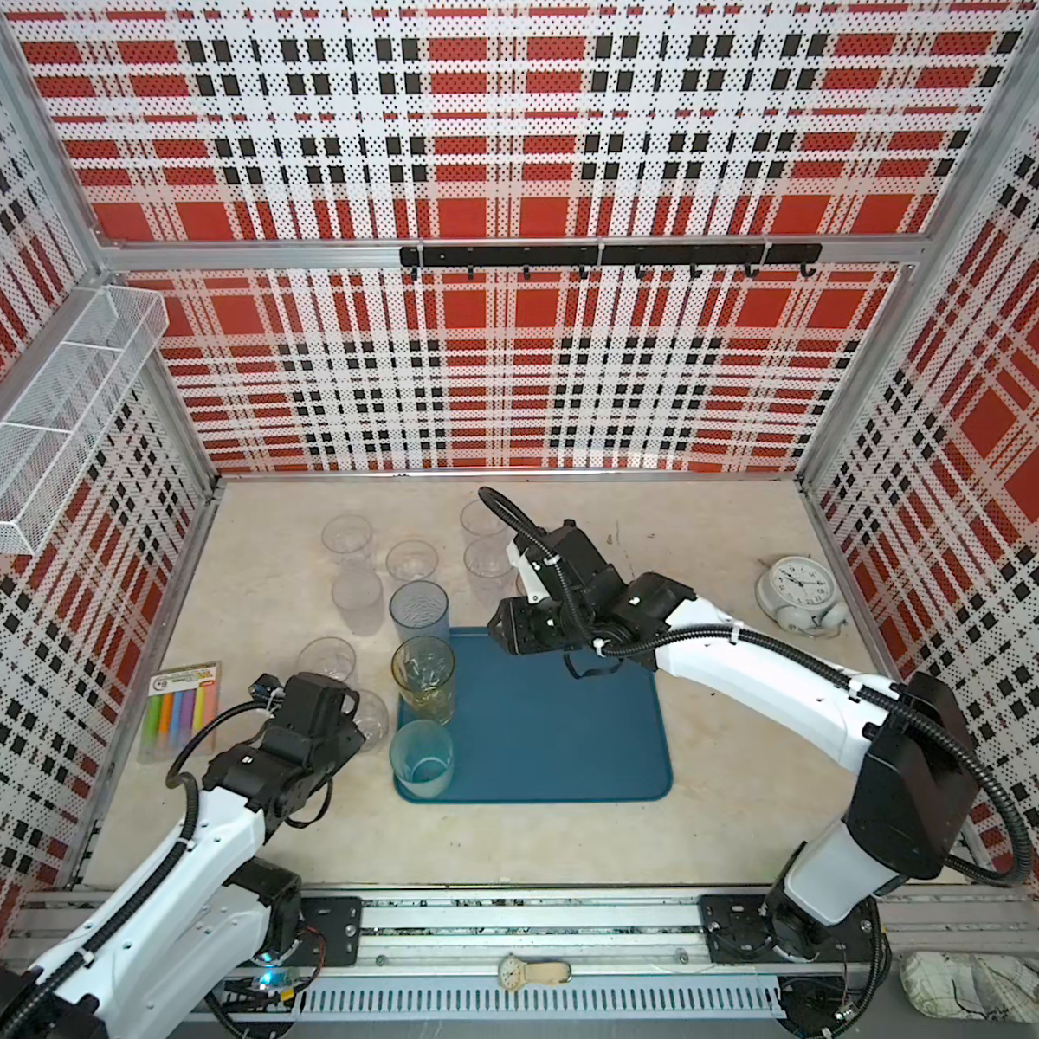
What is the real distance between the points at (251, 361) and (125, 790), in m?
0.69
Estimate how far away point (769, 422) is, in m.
1.19
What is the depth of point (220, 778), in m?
0.58
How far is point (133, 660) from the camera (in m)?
1.03
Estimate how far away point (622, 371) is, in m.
1.12
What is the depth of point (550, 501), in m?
1.21
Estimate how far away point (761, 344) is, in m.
1.06
